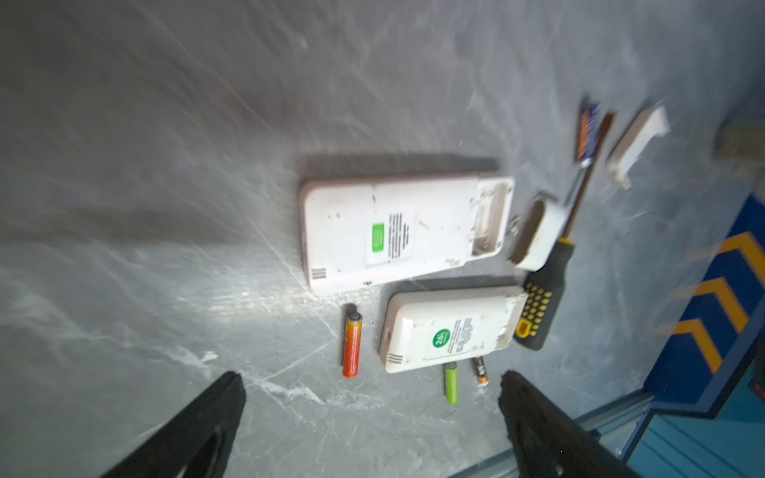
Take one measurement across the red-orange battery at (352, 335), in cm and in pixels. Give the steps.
Actual size ≈ 4.6 cm
Edge pixels: (350, 378), (354, 312)
Size in pixels = √((354 - 350)² + (378 - 312)²) = 66 px
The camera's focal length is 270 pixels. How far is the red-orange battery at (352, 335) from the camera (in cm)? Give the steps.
Distance = focal length · actual size / size in pixels = 270 · 4.6 / 66 = 18.8 cm
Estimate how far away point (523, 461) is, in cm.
8.4
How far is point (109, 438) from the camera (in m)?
0.138
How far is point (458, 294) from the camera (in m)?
0.196
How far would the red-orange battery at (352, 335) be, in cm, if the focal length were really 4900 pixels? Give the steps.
Distance = focal length · actual size / size in pixels = 4900 · 4.6 / 66 = 341.5 cm
